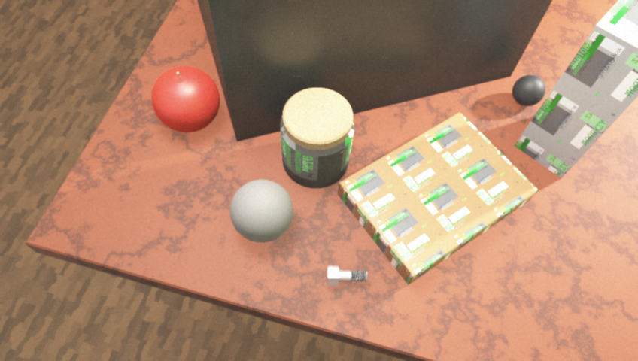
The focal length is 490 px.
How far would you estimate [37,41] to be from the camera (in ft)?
6.205

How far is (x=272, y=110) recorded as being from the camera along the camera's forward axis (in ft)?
1.867

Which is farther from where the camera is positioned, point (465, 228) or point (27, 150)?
point (27, 150)

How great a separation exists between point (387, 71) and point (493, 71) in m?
0.163

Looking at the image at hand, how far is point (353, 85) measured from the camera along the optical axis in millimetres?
576

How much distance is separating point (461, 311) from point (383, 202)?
13.8cm

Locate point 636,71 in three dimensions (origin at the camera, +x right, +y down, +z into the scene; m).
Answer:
(0.287, -0.098, 0.441)

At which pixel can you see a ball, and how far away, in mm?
(261, 210), 485 mm

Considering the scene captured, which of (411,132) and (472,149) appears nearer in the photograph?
(472,149)

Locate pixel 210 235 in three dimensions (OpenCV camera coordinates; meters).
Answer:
(-0.120, 0.060, 0.538)

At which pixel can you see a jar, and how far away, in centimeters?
(316, 137), 49.2 centimeters

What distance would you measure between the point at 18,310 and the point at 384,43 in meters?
1.359

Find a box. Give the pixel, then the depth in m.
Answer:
(434, 195), 0.538 m

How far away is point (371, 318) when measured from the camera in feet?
1.636

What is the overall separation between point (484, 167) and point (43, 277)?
136.1 centimetres

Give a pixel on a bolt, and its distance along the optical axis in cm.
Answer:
[344,275], 50.5 cm

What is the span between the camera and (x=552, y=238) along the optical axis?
54.9cm

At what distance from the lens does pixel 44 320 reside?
1374 millimetres

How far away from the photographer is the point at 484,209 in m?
0.531

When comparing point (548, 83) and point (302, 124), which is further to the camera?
point (548, 83)

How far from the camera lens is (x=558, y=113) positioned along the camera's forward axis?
0.531 metres
